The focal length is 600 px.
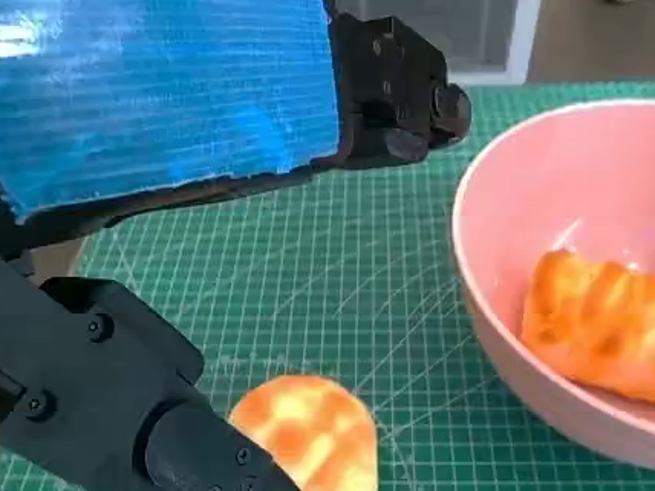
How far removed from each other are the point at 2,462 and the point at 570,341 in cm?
28.9

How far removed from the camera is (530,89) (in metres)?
0.482

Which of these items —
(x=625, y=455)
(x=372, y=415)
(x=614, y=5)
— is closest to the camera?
(x=625, y=455)

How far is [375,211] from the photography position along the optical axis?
1.325ft

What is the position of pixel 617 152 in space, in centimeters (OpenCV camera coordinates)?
(15.4, -5.0, 31.6)

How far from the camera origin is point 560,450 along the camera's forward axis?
286 mm

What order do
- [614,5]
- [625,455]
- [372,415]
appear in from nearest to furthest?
1. [625,455]
2. [372,415]
3. [614,5]

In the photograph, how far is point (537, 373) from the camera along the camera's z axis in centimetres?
21.2

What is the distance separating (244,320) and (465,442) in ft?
0.466

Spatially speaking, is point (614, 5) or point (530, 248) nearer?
point (530, 248)

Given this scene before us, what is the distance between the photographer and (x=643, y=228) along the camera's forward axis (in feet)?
1.103

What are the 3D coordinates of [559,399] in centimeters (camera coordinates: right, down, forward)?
(8.5, 5.6, 21.4)

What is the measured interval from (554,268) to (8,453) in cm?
29.2

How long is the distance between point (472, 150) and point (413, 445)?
231 mm

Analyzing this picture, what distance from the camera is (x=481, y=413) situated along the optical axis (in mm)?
302

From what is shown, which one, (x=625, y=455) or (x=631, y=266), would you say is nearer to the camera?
(x=625, y=455)

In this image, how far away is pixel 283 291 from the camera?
364mm

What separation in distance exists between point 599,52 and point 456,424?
174.7 centimetres

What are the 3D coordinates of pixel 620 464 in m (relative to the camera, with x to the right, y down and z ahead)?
(0.140, 0.105, 0.278)

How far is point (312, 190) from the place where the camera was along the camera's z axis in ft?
1.385

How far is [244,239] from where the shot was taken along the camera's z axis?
395mm

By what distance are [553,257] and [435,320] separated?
0.250 feet

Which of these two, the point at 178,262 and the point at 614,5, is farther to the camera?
the point at 614,5
